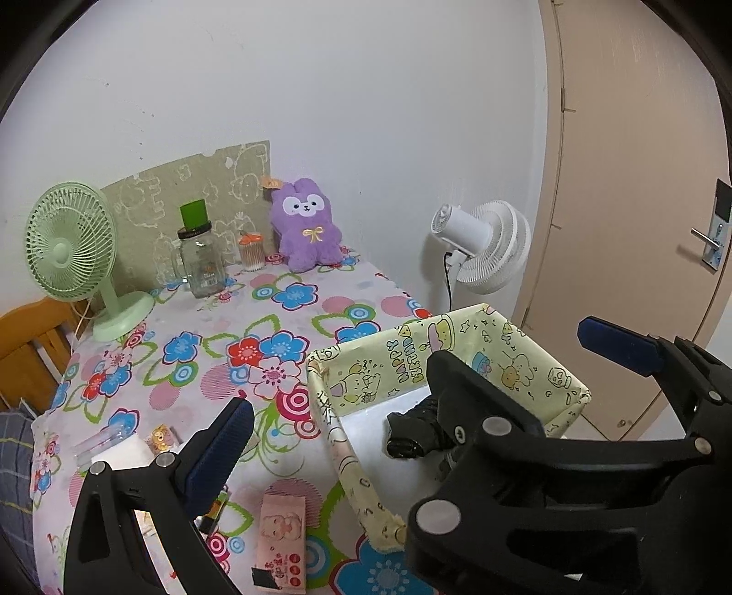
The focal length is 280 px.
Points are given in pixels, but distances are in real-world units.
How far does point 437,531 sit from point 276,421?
273mm

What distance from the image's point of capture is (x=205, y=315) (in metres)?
0.442

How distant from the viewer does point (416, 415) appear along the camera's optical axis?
0.796 ft

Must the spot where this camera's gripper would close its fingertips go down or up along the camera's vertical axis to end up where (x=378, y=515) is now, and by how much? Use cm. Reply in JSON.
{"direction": "down", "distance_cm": 6.6}

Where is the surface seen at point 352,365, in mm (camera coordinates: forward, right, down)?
(238, -14, 38)

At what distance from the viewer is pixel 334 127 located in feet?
1.822

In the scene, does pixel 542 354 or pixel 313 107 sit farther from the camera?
pixel 313 107

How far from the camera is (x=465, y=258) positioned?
2.453 feet

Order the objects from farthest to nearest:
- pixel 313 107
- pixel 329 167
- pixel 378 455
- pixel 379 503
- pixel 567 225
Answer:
pixel 567 225, pixel 329 167, pixel 313 107, pixel 378 455, pixel 379 503

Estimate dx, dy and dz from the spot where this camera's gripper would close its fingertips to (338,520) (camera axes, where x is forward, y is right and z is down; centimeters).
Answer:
(6.2, -2.6, 13.4)

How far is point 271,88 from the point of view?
0.436m

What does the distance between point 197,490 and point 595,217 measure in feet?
3.898

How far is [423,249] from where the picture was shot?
34.61 inches

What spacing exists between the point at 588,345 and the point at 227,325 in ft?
1.510

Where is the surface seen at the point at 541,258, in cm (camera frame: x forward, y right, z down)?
(104.3, 75.1, -26.6)

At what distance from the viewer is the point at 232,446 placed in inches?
3.43

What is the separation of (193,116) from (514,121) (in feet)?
3.337

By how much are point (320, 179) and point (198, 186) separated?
29.2 centimetres

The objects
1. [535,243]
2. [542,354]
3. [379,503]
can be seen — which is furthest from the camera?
[535,243]

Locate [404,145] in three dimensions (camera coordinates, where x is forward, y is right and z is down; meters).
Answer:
(0.657, 0.096, -0.474)

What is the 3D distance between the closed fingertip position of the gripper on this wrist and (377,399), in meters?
0.150

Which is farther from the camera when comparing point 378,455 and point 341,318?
point 341,318

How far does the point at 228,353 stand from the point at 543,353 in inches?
15.16

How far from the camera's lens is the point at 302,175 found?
0.592 m

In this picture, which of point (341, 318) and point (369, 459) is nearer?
point (369, 459)

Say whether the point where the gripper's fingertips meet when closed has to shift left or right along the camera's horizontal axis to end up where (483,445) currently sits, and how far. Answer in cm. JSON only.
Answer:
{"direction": "right", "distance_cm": 2.7}

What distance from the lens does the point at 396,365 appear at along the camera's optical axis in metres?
0.258
